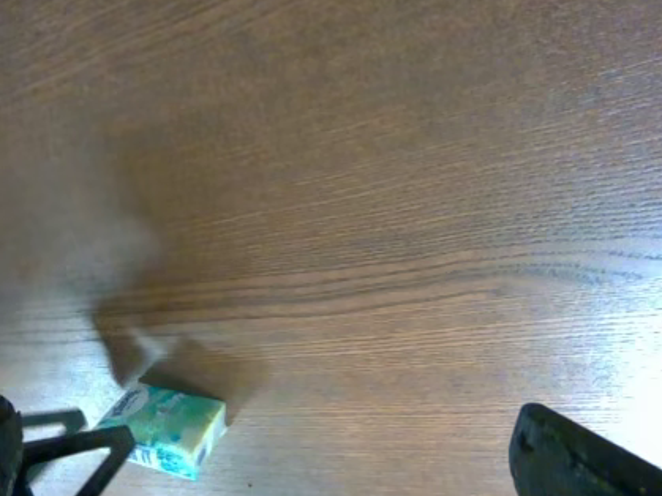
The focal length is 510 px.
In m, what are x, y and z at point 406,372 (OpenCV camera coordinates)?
(0.043, 0.073, 0.313)

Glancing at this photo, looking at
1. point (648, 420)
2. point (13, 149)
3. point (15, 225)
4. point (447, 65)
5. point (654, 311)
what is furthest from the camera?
point (15, 225)

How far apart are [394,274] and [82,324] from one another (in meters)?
0.232

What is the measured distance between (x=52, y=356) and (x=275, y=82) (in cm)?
28.0

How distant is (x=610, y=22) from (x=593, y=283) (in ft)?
0.395

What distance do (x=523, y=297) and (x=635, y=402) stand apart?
0.080m

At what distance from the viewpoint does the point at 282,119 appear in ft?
0.902

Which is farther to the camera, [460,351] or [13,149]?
[13,149]

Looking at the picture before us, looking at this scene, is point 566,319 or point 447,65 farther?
point 566,319

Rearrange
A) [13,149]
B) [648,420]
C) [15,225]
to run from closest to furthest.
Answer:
[648,420], [13,149], [15,225]

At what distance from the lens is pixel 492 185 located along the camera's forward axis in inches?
10.42

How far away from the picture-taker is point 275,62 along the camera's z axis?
265mm

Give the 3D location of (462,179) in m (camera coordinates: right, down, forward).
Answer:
(0.064, -0.034, 0.266)

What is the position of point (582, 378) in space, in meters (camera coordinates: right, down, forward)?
(0.131, 0.069, 0.290)

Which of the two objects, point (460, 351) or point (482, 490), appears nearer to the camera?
point (460, 351)

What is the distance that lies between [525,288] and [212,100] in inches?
7.67

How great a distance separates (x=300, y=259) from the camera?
0.989ft

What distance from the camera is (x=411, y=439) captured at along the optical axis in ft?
1.080

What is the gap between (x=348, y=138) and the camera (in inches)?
10.67

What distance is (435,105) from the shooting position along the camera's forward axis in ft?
0.842

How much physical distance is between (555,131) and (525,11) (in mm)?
55

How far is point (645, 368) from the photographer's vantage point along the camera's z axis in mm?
281

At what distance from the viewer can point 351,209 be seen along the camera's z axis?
0.284m
